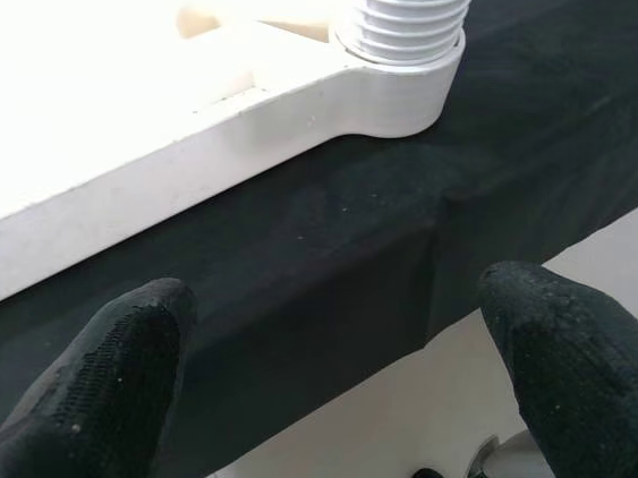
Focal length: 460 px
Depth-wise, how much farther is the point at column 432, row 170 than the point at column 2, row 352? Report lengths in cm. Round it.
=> It's 5 centimeters deeper.
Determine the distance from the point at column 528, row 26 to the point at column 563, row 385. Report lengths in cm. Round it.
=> Roughly 32 centimeters.
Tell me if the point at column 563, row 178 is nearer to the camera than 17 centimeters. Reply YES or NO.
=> NO
